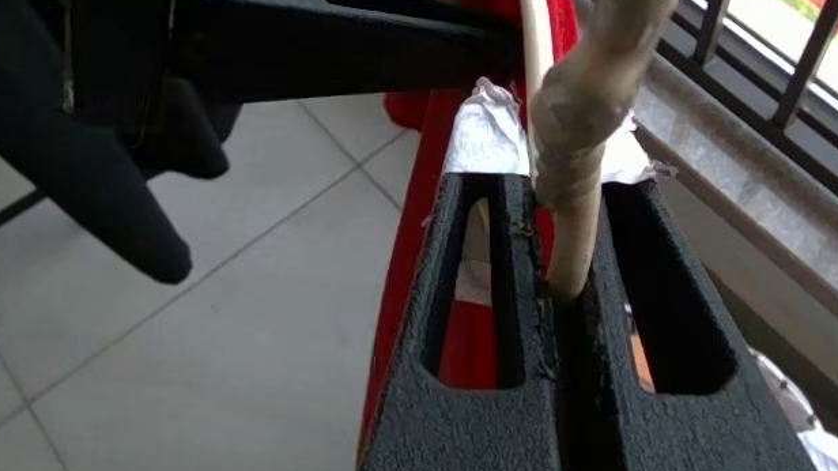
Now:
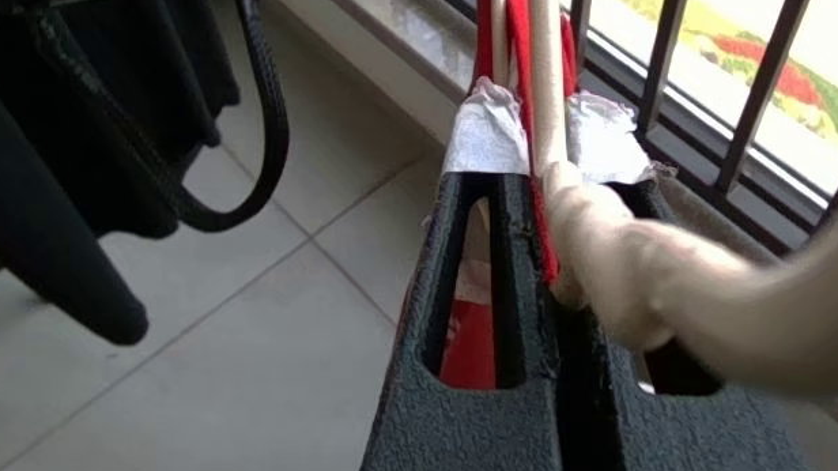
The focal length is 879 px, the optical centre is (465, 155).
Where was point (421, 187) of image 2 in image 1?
hidden
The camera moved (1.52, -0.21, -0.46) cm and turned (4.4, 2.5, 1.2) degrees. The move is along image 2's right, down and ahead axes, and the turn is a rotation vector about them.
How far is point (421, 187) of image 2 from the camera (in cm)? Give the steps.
Match in image 1: hidden, so can't triangulate
Estimated depth ≈ 151.2 cm
